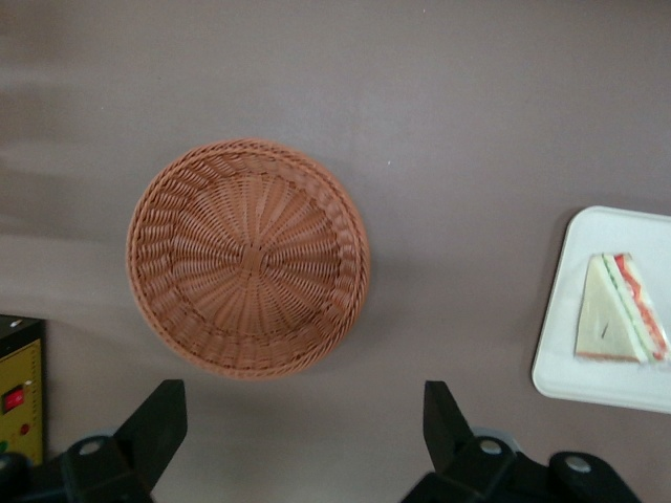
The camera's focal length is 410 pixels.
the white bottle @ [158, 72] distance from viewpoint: Not found.
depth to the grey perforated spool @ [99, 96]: No grey perforated spool visible.
tray pixel: [587, 367]
